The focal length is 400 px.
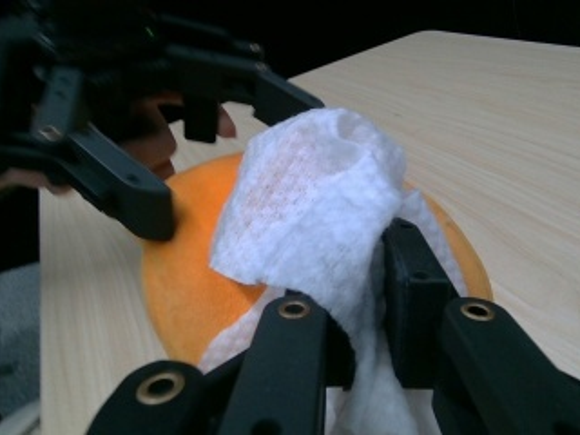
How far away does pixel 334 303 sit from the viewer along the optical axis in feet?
0.255

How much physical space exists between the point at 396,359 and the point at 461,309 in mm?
18

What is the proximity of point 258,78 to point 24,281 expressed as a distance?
164.6 cm

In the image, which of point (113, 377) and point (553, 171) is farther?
point (553, 171)

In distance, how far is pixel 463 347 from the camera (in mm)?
58

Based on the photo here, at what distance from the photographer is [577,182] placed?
0.824 feet

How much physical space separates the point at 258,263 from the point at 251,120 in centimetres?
41.1

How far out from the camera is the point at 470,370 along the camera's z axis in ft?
0.180

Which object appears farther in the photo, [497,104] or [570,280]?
[497,104]

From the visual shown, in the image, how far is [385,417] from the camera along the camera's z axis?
74 mm

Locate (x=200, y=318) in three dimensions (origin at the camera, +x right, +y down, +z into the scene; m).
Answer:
(-0.023, 0.026, 0.104)

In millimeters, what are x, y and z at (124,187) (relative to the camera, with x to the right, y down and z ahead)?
(-48, -9, 120)

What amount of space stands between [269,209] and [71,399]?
0.187 m

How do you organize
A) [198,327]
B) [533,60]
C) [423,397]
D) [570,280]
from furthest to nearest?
1. [533,60]
2. [570,280]
3. [198,327]
4. [423,397]

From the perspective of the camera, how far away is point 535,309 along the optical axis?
185mm

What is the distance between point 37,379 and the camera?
1.121 metres

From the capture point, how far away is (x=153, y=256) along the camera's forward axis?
5.08 inches
